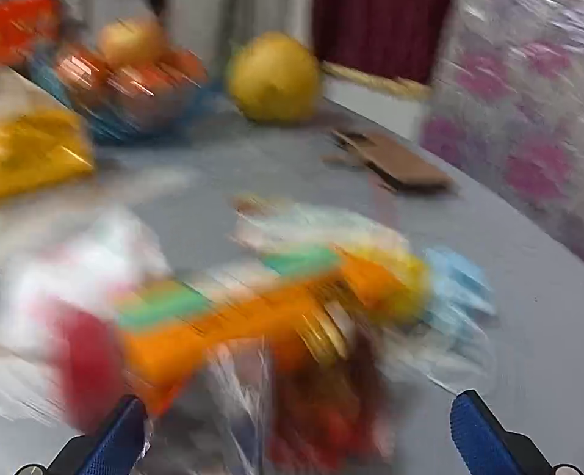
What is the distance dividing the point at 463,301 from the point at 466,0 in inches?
24.05

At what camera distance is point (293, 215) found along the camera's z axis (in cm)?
23.8

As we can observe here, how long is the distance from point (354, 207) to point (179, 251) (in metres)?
0.163

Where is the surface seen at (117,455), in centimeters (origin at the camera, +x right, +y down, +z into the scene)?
(-4.7, 5.6, 7.9)

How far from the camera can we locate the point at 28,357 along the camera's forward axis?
16.1cm

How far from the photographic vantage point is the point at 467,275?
0.226 m

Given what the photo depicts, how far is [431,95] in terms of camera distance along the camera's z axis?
0.662m

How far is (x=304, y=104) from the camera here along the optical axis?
506mm

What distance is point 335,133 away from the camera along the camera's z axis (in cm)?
47.6

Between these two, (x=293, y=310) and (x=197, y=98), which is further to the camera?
(x=197, y=98)

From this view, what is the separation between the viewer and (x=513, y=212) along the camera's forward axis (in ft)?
1.296

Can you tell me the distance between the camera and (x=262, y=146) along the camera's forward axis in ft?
1.458

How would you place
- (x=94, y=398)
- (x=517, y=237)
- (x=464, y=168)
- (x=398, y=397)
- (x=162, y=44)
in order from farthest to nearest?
(x=464, y=168) → (x=162, y=44) → (x=517, y=237) → (x=398, y=397) → (x=94, y=398)

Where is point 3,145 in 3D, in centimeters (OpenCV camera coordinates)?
(-27.9, -10.1, 28.1)

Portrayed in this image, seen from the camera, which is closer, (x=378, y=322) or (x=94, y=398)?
(x=94, y=398)

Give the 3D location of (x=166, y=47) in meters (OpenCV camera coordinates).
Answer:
(-0.154, -0.242, 0.410)

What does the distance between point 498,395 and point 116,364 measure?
20.0cm

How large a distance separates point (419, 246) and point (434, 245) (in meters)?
0.015

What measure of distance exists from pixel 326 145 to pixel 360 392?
14.97 inches

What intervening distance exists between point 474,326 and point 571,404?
0.088 m

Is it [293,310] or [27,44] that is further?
[27,44]

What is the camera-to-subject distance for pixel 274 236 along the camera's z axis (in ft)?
0.752

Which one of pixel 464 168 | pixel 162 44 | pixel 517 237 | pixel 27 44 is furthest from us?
pixel 27 44
